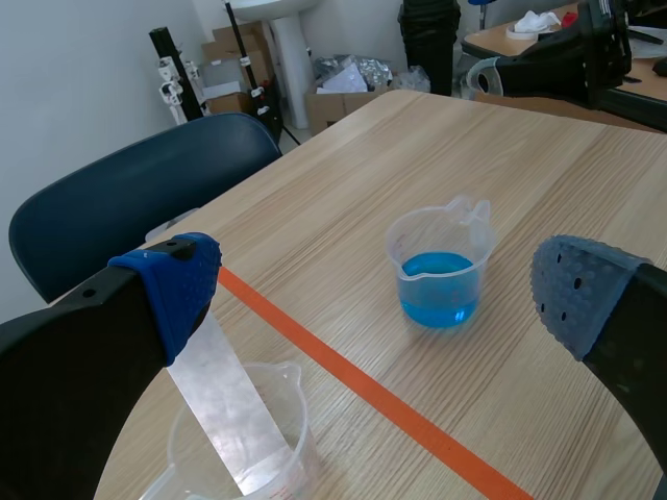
**Question:** depth from camera for the point at (142, 19)
(in feet) No need to be exact.
**Answer:** 5 ft

**Question:** Would you say the point at (422, 434) lies more than 0.8 ft from where the camera is? Reply YES or NO.
**Answer:** YES

**Question:** Give me the depth of the point at (486, 428). (in feet) No need to be exact.
**Answer:** 1 ft

**Question:** What's the spatial distance between the point at (280, 76) and the point at (302, 191) in feet? No need to be exact.
**Answer:** 6 ft

**Question:** How far into the scene is the point at (430, 36), counting from the camera in feet? No need to be exact.
**Answer:** 7 ft

**Question:** Depth of the point at (302, 191) from the viewer in feet? No need to be exact.
**Answer:** 2 ft

**Question:** Estimate how far from the lens the point at (280, 76) is. (in feet) No need to be exact.
**Answer:** 8 ft

**Question:** Tell me the distance between the camera and the point at (53, 76). (in feet) No need to be exact.
**Answer:** 4 ft

